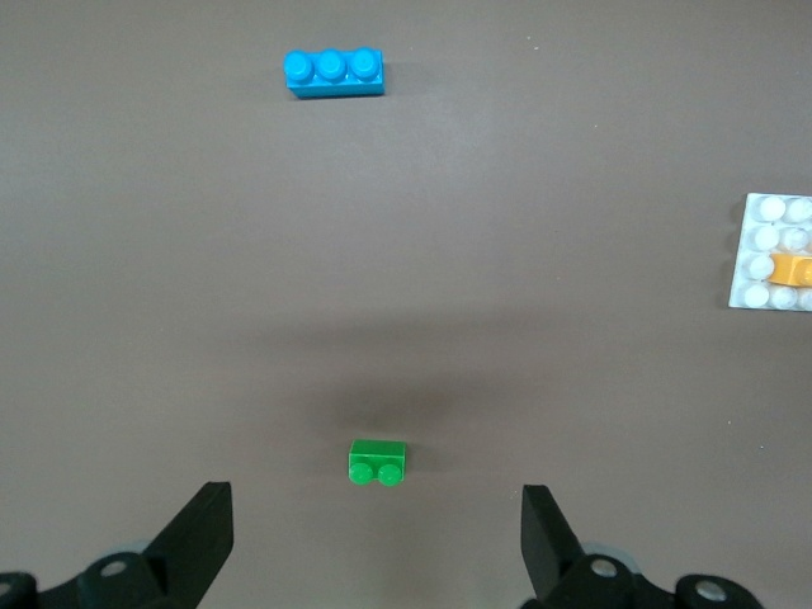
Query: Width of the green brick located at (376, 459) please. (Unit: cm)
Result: 6.3
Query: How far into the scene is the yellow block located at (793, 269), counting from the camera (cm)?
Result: 51.9
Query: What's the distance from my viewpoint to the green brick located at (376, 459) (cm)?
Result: 55.3
